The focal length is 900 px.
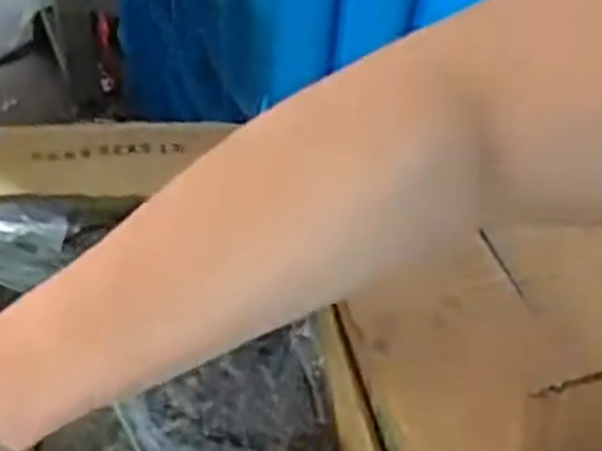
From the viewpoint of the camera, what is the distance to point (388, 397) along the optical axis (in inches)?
21.44

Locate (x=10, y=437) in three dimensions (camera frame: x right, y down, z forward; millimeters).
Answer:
(-94, 68, 291)

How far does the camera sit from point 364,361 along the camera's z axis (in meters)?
0.562

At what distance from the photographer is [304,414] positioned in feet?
1.908

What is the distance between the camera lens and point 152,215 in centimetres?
32.4

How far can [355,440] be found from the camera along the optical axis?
0.561m

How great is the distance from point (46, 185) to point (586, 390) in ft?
1.087

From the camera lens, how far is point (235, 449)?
542 millimetres

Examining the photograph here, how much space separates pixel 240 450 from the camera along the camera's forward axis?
543 millimetres

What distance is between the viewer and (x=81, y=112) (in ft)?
4.010

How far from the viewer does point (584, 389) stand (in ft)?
1.355

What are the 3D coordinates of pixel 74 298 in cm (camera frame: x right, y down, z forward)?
(-7.7, 2.5, 30.4)

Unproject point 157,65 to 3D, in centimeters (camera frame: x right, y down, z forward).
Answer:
(-14.5, -16.1, 89.1)
